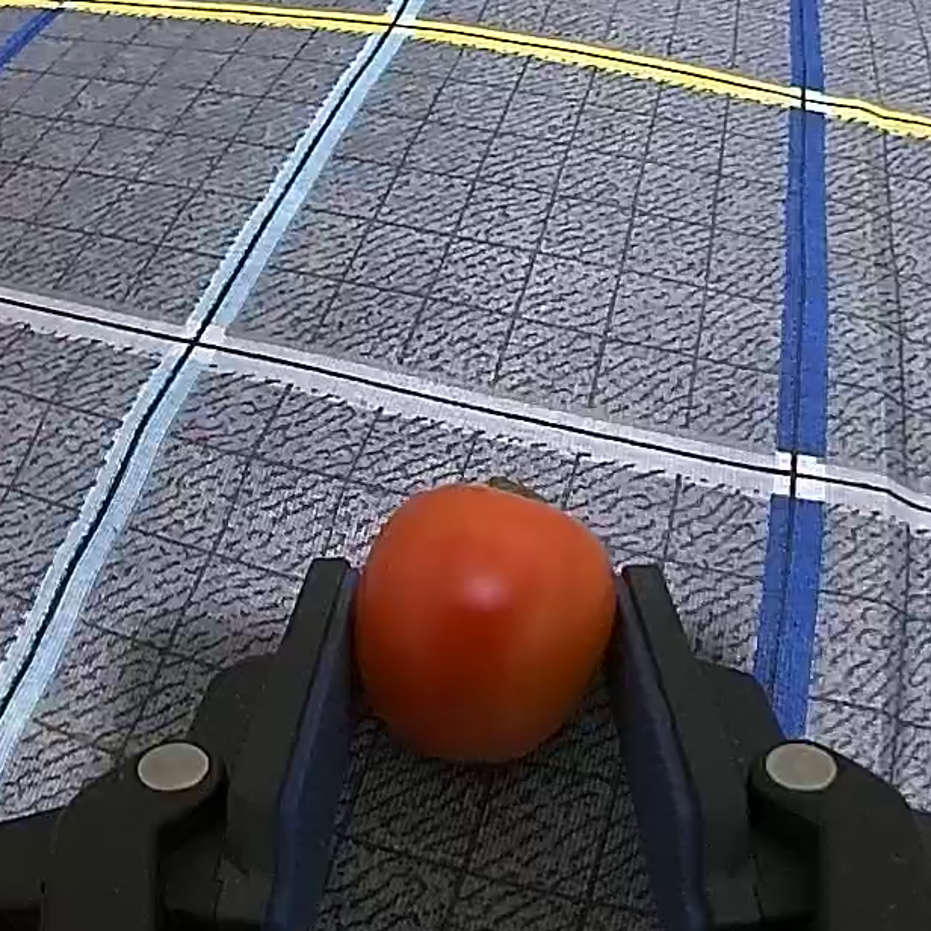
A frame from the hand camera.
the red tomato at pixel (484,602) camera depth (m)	0.098
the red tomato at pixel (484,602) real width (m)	0.029
